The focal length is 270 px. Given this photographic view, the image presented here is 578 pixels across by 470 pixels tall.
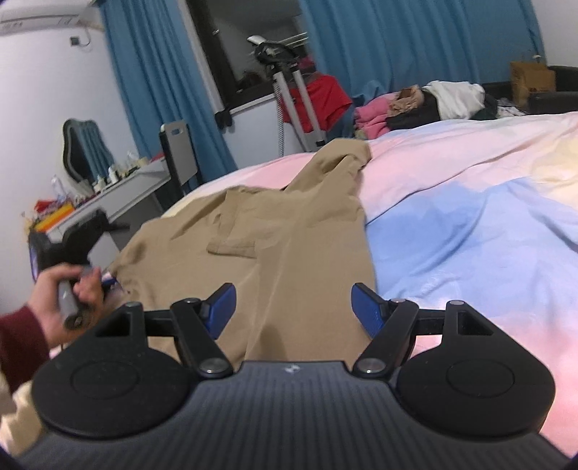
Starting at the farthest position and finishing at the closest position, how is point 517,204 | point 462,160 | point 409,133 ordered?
point 409,133 → point 462,160 → point 517,204

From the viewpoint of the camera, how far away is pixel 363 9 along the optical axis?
1.12 metres

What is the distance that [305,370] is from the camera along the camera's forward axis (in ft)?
0.18

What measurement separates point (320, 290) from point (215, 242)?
0.670ft

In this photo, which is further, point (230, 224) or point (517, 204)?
point (230, 224)

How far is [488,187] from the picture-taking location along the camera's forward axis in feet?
0.95

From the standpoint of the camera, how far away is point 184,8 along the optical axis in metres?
1.36

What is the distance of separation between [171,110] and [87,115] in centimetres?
63.7

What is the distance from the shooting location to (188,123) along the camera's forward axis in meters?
1.64

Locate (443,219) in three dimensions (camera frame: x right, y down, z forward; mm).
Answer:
(171, -6, 273)

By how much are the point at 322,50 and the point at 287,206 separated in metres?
1.32

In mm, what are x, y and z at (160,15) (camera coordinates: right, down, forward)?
(-942, -1486, 1291)

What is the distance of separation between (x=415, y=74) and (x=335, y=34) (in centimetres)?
52.1

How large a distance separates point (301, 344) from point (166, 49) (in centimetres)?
201.0

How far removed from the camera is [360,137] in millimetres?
1291

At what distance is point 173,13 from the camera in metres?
1.30

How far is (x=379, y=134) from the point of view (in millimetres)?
1191

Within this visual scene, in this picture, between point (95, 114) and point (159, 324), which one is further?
point (95, 114)

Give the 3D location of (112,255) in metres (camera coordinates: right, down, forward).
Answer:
(-0.894, 0.146, 1.104)

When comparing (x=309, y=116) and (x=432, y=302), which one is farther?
(x=309, y=116)

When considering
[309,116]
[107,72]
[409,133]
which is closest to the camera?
[409,133]

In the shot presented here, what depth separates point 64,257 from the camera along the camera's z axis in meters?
0.28

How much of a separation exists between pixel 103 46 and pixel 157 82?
0.73 metres
